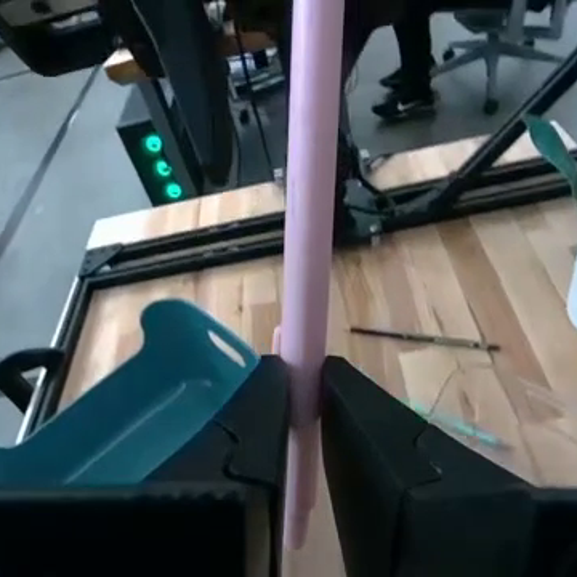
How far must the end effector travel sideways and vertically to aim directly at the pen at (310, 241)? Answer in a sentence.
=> Shift 0.2 cm to the left and 3.2 cm up.
